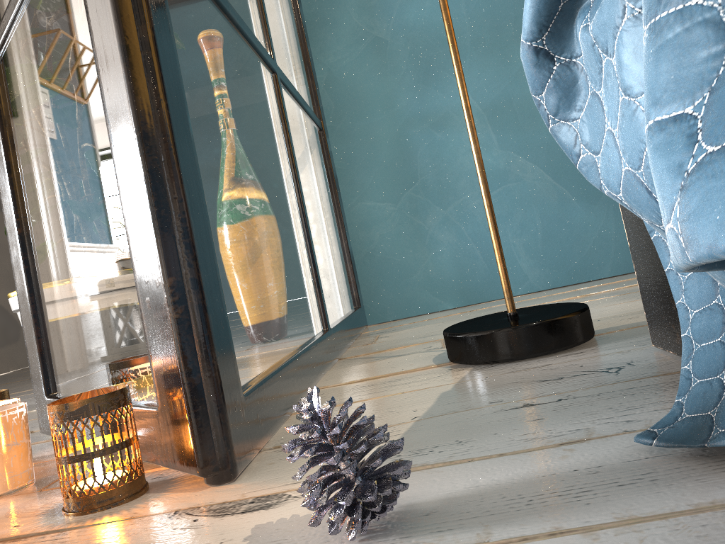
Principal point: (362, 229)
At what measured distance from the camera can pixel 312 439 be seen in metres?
0.43

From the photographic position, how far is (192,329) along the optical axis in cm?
61

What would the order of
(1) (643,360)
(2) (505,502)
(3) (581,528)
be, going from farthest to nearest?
(1) (643,360) > (2) (505,502) > (3) (581,528)

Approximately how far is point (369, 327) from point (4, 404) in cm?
122

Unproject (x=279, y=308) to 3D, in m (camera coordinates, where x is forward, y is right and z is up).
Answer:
(0.95, -0.13, -0.12)

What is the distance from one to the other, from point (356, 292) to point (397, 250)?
0.19m

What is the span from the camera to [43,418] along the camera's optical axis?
3.43 ft

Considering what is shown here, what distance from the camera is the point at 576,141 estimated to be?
17.5 inches

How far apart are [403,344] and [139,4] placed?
91 centimetres

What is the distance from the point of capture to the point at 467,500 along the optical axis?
0.44 meters

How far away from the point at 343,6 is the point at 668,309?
1.60m

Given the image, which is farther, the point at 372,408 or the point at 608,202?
the point at 608,202

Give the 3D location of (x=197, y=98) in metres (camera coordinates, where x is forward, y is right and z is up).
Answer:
(0.77, -0.20, 0.16)

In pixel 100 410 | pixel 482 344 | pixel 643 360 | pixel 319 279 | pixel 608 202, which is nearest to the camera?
pixel 100 410

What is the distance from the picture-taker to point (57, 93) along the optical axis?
2.70ft

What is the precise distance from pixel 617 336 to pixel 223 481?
2.03 ft

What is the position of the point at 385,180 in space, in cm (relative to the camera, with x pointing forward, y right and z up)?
(198, 7, 15)

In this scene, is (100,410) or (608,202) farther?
(608,202)

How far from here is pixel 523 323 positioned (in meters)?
0.90

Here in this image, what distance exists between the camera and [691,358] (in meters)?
0.49

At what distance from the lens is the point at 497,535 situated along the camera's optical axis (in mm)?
377

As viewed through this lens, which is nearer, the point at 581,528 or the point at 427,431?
the point at 581,528

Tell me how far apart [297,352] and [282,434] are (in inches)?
9.5
